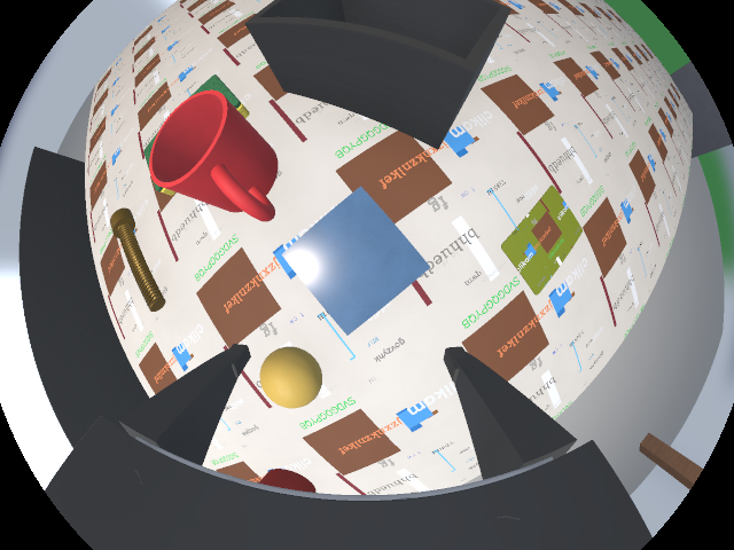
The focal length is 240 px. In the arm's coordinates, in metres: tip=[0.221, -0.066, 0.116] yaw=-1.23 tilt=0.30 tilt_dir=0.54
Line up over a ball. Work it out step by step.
Ball: pixel (290, 377)
Going straight down, the gripper lands at: (356, 327)
Gap right in the image ≈ -0.038 m
Gap up in the image ≈ -0.026 m
Image right, in the arm's axes = (cos(yaw), sin(yaw)) = (cos(-1.23), sin(-1.23)) = (0.334, -0.942)
Image up, in the arm's axes = (-sin(yaw), cos(yaw)) = (0.942, 0.334)
Move = gap right × image right + gap up × image up = -0.038 × (0.334, -0.942) + (-0.026) × (0.942, 0.334) = (-0.037, 0.027) m
Target = tip + move = (0.221, -0.066) + (-0.037, 0.027) = (0.184, -0.039) m
Length of the move = √((-0.037)² + 0.027²) = 0.046 m
Lined up already (within 0.02 m)? 0.046 ≥ 0.02, so no
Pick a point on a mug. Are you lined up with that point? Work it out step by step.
Mug: pixel (226, 150)
Going straight down, the gripper lands at: (356, 327)
Gap right in the image ≈ -0.067 m
Gap up in the image ≈ 0.107 m
Image right, in the arm's axes = (cos(yaw), sin(yaw)) = (cos(-1.23), sin(-1.23)) = (0.334, -0.942)
Image up, in the arm's axes = (-sin(yaw), cos(yaw)) = (0.942, 0.334)
Move = gap right × image right + gap up × image up = -0.067 × (0.334, -0.942) + 0.107 × (0.942, 0.334) = (0.078, 0.099) m
Target = tip + move = (0.221, -0.066) + (0.078, 0.099) = (0.299, 0.033) m
Length of the move = √(0.078² + 0.099²) = 0.126 m
Lined up (within 0.02 m)? 0.126 ≥ 0.02, so no
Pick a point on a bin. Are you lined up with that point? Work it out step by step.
Bin: pixel (382, 60)
Going straight down, the gripper lands at: (356, 327)
Gap right in the image ≈ 0.019 m
Gap up in the image ≈ 0.157 m
Image right, in the arm's axes = (cos(yaw), sin(yaw)) = (cos(-1.23), sin(-1.23)) = (0.334, -0.942)
Image up, in the arm's axes = (-sin(yaw), cos(yaw)) = (0.942, 0.334)
Move = gap right × image right + gap up × image up = 0.019 × (0.334, -0.942) + 0.157 × (0.942, 0.334) = (0.154, 0.035) m
Target = tip + move = (0.221, -0.066) + (0.154, 0.035) = (0.375, -0.031) m
Length of the move = √(0.154² + 0.035²) = 0.158 m
Lined up (within 0.02 m)? 0.158 ≥ 0.02, so no
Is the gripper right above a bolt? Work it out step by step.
Bolt: pixel (135, 258)
Going straight down, the gripper lands at: (356, 327)
Gap right in the image ≈ -0.220 m
Gap up in the image ≈ 0.053 m
Image right, in the arm's axes = (cos(yaw), sin(yaw)) = (cos(-1.23), sin(-1.23)) = (0.334, -0.942)
Image up, in the arm's axes = (-sin(yaw), cos(yaw)) = (0.942, 0.334)
Move = gap right × image right + gap up × image up = -0.220 × (0.334, -0.942) + 0.053 × (0.942, 0.334) = (-0.024, 0.225) m
Target = tip + move = (0.221, -0.066) + (-0.024, 0.225) = (0.197, 0.159) m
Length of the move = √((-0.024)² + 0.225²) = 0.226 m
Lined up (within 0.02 m)? 0.226 ≥ 0.02, so no
